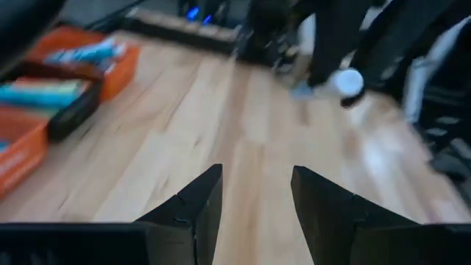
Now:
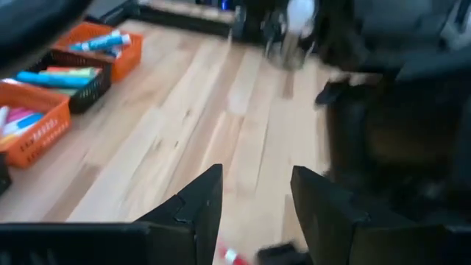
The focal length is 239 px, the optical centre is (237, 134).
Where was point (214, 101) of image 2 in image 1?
[226, 126]
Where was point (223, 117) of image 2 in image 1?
[240, 147]
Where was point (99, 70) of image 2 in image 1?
[87, 86]
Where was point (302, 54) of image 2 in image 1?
[314, 77]
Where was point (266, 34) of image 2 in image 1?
[272, 54]
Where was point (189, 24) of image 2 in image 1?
[187, 40]
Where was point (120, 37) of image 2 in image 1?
[112, 47]
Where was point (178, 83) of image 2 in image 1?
[181, 104]
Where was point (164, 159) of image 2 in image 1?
hidden
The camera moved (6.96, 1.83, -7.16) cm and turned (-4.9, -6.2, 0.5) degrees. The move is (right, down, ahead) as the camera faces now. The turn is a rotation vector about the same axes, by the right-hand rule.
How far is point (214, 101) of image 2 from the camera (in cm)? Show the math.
In image 1: (226, 126)
Lens distortion: small
With the camera's turn undone = (226, 126) rotated by (4.9, 6.2, -0.5) degrees = (252, 105)
Shift in x = 252 - 214 = 38 px
Pixels from centre = 252 - 237 = 15 px
Depth = (focal length * move right - pixels from centre * move ahead) / shift = (239 * 6.96 - 15 * (-7.16)) / 38 = (1663.44 - (-107.4)) / 38 = 1770.84 / 38 = 46.6 cm
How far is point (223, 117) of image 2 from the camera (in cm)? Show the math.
In image 1: (240, 147)
Lens distortion: small
With the camera's turn undone = (240, 147) rotated by (4.9, 6.2, -0.5) degrees = (266, 126)
Shift in x = 266 - 223 = 43 px
Pixels from centre = 266 - 237 = 29 px
Depth = (focal length * move right - pixels from centre * move ahead) / shift = (239 * 6.96 - 29 * (-7.16)) / 43 = (1663.44 - (-207.64)) / 43 = 1871.08 / 43 = 43.5 cm
